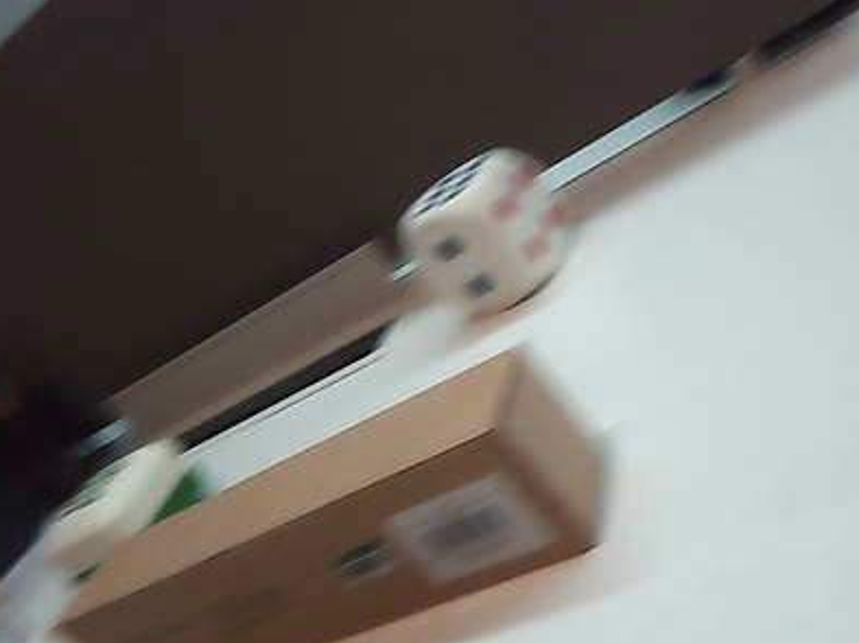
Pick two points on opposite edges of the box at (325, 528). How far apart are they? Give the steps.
True size ≈ 8.6 cm
Opposite edges: (291, 459), (373, 626)
Apparent size = √((373 - 291)² + (626 - 459)²) = 186 px
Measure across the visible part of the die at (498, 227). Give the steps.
True size ≈ 10.4 cm
Opposite edges: (423, 275), (552, 193)
Apparent size = √((552 - 423)² + (275 - 193)²) = 153 px
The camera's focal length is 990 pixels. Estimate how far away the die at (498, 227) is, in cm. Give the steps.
Depth = focal length · true size / apparent size = 990 · 10.4 / 153 = 67.3 cm
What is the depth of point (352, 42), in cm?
73.9
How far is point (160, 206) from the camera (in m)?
0.867
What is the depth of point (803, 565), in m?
0.316
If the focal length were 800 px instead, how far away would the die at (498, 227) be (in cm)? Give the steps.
Depth = focal length · true size / apparent size = 800 · 10.4 / 153 = 54.4 cm
